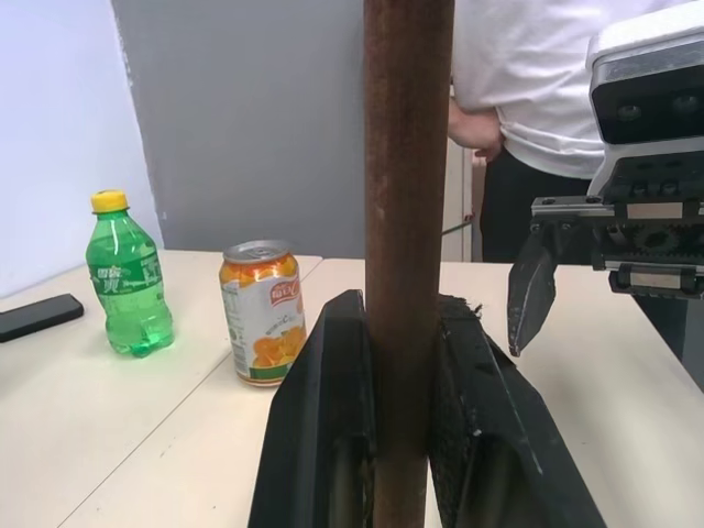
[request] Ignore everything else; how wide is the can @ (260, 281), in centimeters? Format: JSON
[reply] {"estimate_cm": 6.0}
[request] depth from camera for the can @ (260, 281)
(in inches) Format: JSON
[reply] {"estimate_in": 12.7}
